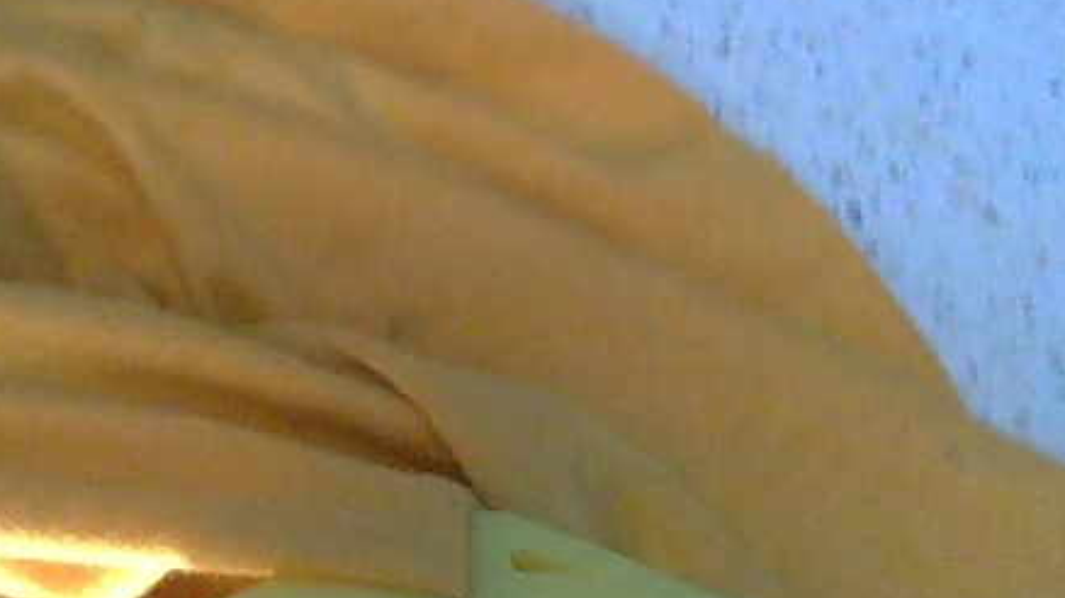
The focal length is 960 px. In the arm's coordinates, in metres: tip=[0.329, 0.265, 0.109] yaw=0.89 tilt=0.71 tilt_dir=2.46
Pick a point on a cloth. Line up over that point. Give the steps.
Cloth: at (164, 241)
Spot straight below the gripper: (469, 509)
Error right in the picture ≈ -0.054 m
Error up in the picture ≈ 0.048 m
Picture right, in the arm's axes = (cos(yaw), sin(yaw)) = (cos(0.89), sin(0.89)) = (0.629, 0.777)
Picture up, in the arm's axes = (-sin(yaw), cos(yaw)) = (-0.777, 0.629)
Move = error right × picture right + error up × picture up = -0.054 × (0.629, 0.777) + 0.048 × (-0.777, 0.629) = (-0.071, -0.012) m
Target = tip + move = (0.329, 0.265) + (-0.071, -0.012) = (0.258, 0.253) m
Distance to move = √((-0.071)² + (-0.012)²) = 0.072 m
Lined up before the move (within 0.02 m)? 0.072 ≥ 0.02, so no
